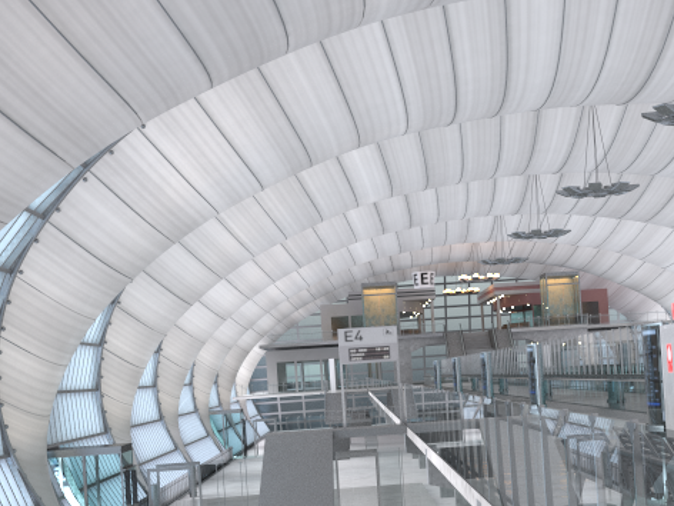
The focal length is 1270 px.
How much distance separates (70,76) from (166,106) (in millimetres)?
4338

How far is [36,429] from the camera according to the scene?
161ft

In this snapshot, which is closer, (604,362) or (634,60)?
(604,362)

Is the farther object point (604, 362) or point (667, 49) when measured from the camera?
point (667, 49)

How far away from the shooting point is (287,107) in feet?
150

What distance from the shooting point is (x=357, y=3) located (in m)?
31.9

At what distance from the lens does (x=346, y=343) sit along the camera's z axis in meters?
33.5

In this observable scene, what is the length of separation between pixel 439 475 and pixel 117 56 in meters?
12.2

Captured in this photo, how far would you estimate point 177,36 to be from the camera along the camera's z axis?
2954cm

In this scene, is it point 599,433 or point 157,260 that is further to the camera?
point 157,260

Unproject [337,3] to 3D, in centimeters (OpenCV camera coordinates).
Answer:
(6, -599, 3134)

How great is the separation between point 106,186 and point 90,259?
10.9 feet

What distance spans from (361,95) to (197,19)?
1764 centimetres

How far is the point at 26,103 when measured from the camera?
28954 millimetres

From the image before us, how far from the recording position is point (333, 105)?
4651 centimetres

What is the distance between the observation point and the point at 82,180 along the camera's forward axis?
4463cm

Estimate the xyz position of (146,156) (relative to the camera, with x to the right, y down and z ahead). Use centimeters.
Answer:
(-648, -327, 4511)

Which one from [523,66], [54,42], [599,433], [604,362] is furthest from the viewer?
[523,66]

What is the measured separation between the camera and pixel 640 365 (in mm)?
32360

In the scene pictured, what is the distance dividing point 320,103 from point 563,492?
3898 cm

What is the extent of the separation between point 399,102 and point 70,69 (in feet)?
67.2

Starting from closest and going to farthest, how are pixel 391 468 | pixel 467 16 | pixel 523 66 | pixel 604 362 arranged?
pixel 604 362 < pixel 467 16 < pixel 523 66 < pixel 391 468

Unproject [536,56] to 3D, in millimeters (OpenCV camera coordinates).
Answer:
(7270, -7160, 46295)
